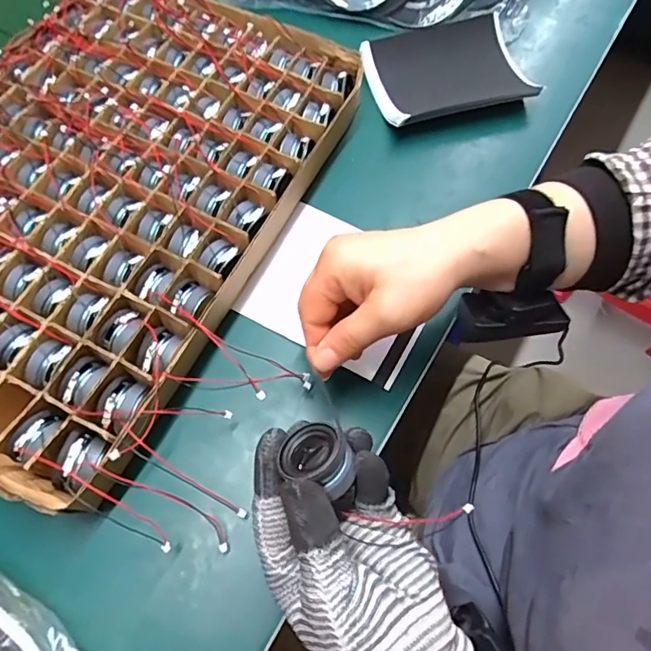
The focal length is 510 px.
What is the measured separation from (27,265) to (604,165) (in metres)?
0.39

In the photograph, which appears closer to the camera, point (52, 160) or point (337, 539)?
point (337, 539)

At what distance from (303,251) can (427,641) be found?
0.29 m

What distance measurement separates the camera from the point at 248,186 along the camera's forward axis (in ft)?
1.26

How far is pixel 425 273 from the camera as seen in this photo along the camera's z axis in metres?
0.28

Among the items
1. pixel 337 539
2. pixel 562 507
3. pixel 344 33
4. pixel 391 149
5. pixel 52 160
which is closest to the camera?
pixel 337 539

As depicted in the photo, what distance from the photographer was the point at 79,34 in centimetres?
44.5

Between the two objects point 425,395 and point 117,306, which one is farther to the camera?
point 425,395

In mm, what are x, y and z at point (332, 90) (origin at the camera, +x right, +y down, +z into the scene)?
(6, -198, 425)

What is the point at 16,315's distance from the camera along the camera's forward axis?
337mm

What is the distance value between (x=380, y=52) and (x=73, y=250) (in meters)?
0.33

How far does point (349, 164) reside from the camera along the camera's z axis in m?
0.44

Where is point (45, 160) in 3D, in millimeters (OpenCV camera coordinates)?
(-215, -127, 388)

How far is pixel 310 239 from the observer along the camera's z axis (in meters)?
0.43

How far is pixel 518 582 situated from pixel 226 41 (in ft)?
1.59

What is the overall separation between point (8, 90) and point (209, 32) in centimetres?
17.6

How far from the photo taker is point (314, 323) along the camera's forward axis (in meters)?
0.30

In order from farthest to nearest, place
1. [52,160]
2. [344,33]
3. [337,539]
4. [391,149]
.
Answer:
[344,33] → [391,149] → [52,160] → [337,539]

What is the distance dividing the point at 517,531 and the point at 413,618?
14.9 centimetres

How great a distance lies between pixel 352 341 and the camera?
0.965ft

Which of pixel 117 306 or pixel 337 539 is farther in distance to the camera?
pixel 117 306

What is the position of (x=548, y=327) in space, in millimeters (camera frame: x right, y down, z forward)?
(152, 1, 347)

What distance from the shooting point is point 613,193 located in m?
0.30
